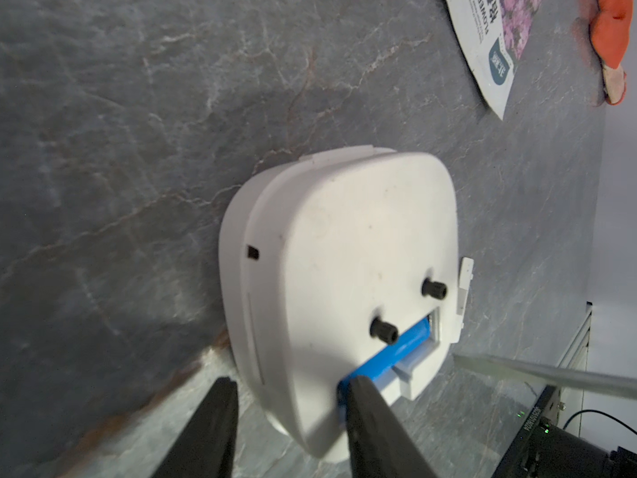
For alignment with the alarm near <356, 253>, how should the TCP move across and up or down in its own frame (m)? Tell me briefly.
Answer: Move 0.020 m right and 0.040 m up.
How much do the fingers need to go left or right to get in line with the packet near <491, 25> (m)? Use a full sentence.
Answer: Laterally, the packet near <491, 25> lies away from the gripper tips by 0.129 m right.
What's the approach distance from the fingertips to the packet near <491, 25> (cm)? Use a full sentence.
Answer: Depth-wise, along the approach, the packet near <491, 25> lies in front of the fingers by 16.0 cm.
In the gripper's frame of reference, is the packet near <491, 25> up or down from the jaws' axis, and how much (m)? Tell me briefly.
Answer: Shift 0.105 m up.
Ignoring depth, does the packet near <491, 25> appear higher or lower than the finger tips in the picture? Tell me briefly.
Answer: The packet near <491, 25> is higher in the picture.
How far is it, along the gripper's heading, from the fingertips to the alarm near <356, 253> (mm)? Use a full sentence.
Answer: Only counting the approach direction, the alarm near <356, 253> is forward of the fingertip plane by 13 mm.
